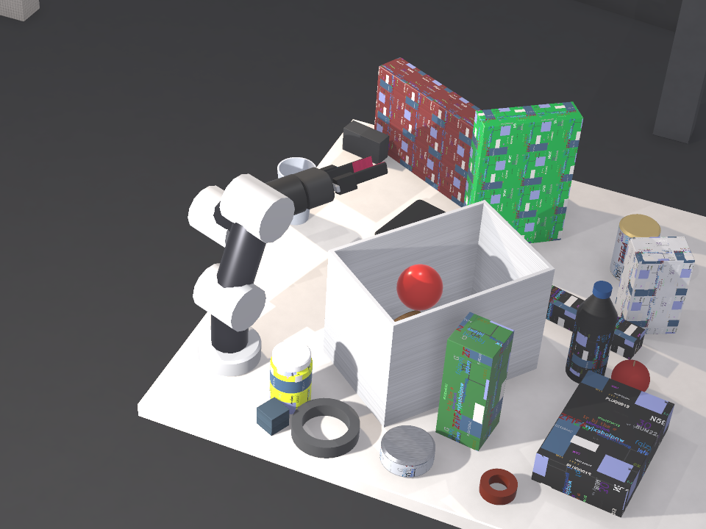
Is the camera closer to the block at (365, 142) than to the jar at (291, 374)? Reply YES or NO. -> NO
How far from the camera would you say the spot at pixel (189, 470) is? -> 3.30 meters
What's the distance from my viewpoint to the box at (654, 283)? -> 2.46 meters
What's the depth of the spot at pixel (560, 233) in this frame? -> 2.71 meters
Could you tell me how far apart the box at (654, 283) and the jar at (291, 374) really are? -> 0.65 meters
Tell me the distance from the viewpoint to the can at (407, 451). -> 2.25 meters
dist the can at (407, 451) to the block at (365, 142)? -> 0.82 meters
